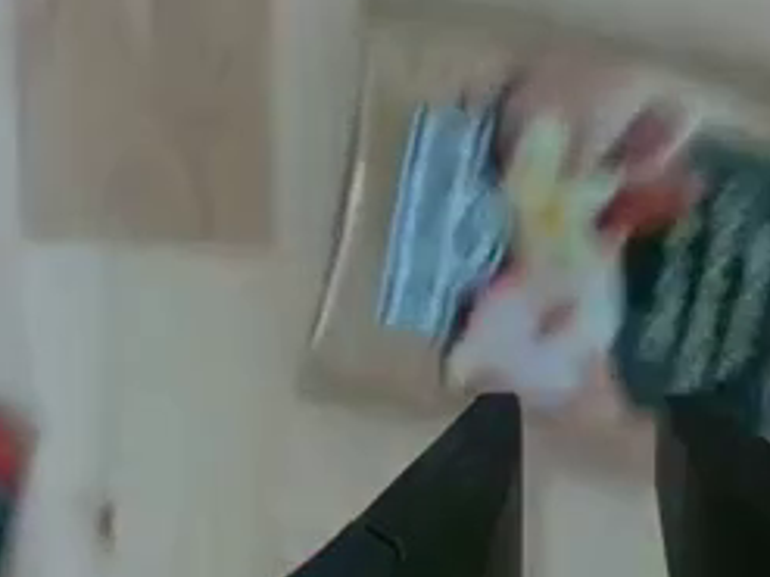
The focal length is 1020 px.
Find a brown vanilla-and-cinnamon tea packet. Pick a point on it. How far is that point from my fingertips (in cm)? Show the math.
Where the fingertips would meet: at (592, 429), depth ≈ 10.9 cm
Brown vanilla-and-cinnamon tea packet: at (596, 191), depth ≈ 14.9 cm
Ahead = object depth - fingertip depth = 14.9 - 10.9 = 4.0 cm
Right of the fingertips ≈ 0.5 cm
Down from the fingertips ≈ -2.8 cm
Total distance = sqrt(ahead^2 + right^2 + down^2) = sqrt(4.0^2 + 0.5^2 + (-2.8)^2) = 4.9 cm
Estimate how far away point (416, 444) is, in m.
0.16
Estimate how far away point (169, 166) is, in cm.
16.4
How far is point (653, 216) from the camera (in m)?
0.15
